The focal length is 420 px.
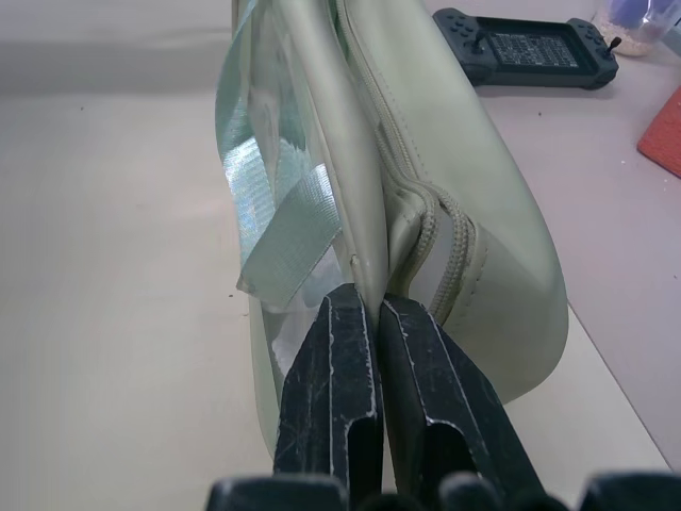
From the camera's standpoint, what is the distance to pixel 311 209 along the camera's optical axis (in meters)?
0.11

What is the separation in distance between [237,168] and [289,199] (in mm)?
110

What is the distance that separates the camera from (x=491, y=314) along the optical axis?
0.10m

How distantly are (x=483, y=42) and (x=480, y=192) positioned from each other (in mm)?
374

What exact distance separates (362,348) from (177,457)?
0.567 ft

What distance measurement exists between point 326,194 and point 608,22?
2.040 feet

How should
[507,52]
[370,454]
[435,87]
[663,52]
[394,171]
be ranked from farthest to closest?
[663,52] > [507,52] > [435,87] > [394,171] > [370,454]

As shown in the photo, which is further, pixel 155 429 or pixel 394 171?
pixel 155 429

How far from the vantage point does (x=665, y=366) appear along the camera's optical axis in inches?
11.03

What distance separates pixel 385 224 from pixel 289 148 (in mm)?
81

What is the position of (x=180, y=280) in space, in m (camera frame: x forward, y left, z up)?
(0.251, 0.093, -0.014)

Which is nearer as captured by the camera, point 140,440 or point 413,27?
point 413,27

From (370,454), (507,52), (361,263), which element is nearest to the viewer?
(370,454)

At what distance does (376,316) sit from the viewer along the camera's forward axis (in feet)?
0.28

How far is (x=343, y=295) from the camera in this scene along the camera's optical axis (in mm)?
85

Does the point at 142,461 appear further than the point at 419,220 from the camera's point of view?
Yes

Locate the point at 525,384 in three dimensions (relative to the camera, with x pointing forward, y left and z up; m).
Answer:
(0.119, -0.053, -0.036)

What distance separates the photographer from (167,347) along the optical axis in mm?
227

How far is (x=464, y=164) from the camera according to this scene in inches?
4.66

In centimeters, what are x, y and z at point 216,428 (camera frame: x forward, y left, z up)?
(21.0, 6.0, -8.5)

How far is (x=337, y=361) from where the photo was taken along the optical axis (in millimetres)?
66

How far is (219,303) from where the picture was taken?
24.7 cm
